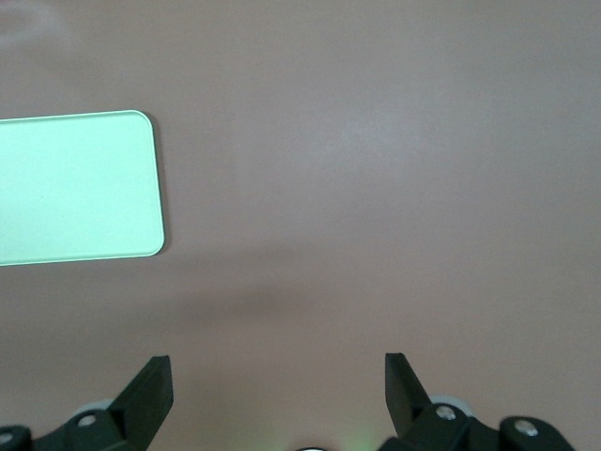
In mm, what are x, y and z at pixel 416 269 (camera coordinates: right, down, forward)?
(213, 79, 679)

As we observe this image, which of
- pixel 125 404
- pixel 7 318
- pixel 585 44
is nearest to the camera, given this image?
pixel 125 404

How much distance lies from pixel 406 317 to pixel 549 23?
578 millimetres

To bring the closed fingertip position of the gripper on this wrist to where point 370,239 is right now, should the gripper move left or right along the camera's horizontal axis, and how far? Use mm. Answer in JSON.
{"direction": "right", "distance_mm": 136}

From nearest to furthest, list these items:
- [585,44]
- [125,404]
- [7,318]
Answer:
1. [125,404]
2. [585,44]
3. [7,318]

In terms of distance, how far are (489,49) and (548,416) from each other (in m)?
0.707

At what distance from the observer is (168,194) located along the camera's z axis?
67.1cm

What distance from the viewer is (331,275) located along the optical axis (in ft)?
2.242

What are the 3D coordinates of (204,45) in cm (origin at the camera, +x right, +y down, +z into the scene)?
(-17.4, -32.1, 63.9)

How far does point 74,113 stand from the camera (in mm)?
655

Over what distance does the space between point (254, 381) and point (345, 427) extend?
0.204m

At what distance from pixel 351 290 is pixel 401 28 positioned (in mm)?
477

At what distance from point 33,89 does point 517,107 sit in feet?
2.863

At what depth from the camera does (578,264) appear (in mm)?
673

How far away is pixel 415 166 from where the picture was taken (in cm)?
65.8

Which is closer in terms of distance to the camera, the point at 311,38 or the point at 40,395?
the point at 311,38

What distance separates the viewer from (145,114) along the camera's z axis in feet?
2.144

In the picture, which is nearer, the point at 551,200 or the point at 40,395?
the point at 551,200

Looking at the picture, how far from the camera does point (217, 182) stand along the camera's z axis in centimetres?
66.7

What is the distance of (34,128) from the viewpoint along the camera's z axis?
656 millimetres

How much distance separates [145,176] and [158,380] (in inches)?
23.57

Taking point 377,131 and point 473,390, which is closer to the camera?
point 377,131

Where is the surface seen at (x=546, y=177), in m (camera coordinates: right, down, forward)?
(0.443, -0.091, 0.656)

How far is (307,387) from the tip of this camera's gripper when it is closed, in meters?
0.602

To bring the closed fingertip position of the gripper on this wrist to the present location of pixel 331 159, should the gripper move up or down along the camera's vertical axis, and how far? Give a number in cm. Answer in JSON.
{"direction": "up", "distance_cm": 18.2}

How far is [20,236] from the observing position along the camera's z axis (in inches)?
26.64

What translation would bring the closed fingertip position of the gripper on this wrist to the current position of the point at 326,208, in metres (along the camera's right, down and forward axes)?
(0.054, -0.094, 0.505)
